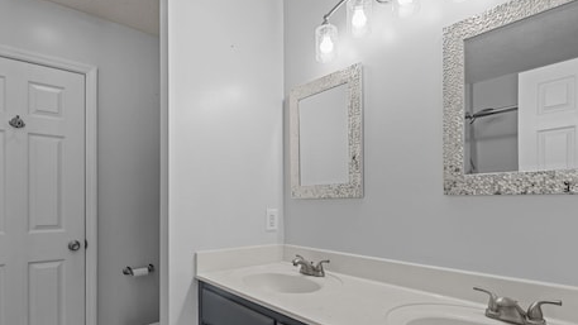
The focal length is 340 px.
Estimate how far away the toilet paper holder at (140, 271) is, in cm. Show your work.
Edge pixels: (122, 272), (155, 268)
True size ~ 22.6 cm
Size in pixels = sqrt((155 - 122)**2 + (272 - 268)**2) = 33 px
Depth = focal length * true size / size in pixels = 340 * 22.6 / 33 = 232.8 cm
